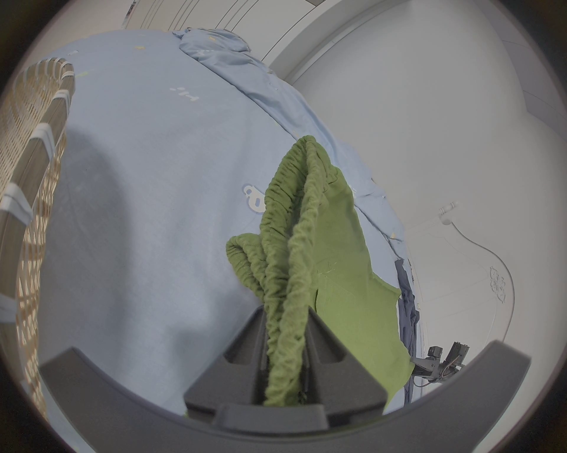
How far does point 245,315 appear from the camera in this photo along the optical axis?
112 millimetres

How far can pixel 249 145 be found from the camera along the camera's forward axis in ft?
0.72

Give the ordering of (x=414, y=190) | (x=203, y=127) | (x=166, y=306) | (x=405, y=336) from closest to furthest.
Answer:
(x=166, y=306), (x=203, y=127), (x=405, y=336), (x=414, y=190)

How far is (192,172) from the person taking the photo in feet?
0.44

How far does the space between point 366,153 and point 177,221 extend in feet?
5.29

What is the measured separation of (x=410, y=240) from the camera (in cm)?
101.8

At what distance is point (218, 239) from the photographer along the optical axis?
0.413 ft

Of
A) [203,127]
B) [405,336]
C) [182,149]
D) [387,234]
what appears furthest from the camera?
[387,234]

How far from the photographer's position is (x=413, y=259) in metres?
0.91

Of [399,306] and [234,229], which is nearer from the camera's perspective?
[234,229]

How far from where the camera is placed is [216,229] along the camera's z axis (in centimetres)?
12.8

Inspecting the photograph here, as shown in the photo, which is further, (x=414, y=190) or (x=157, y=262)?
(x=414, y=190)

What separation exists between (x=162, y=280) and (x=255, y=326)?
71mm

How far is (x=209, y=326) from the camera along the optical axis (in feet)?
0.30

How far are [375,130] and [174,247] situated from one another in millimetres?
1594

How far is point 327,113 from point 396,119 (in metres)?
0.61

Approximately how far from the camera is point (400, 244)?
25.77 inches

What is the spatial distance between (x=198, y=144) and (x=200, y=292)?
0.16 metres

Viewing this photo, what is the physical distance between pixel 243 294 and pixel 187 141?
0.17 meters

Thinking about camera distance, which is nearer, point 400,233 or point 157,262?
point 157,262

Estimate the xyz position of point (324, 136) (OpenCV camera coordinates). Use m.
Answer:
(0.126, -0.279, 0.422)

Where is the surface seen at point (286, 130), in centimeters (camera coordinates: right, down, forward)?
(0.9, -24.9, 35.8)

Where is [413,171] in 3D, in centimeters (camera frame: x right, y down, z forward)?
(133.0, -56.2, 122.1)
